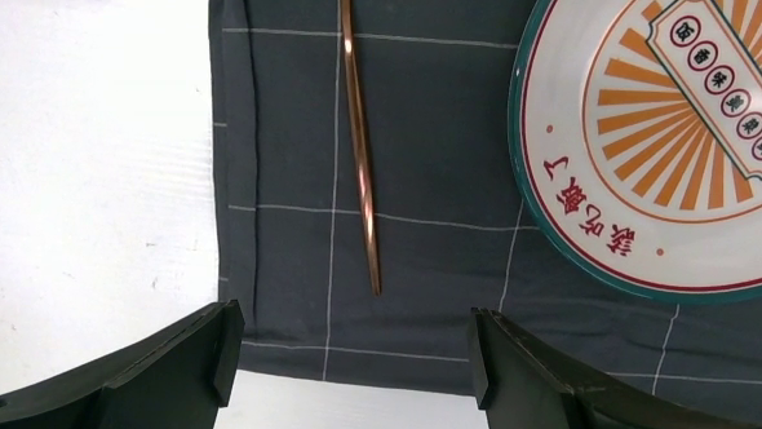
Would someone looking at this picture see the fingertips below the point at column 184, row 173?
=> yes
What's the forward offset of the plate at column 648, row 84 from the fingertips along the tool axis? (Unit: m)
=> 0.128
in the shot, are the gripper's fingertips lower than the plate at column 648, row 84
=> yes
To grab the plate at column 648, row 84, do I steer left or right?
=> right
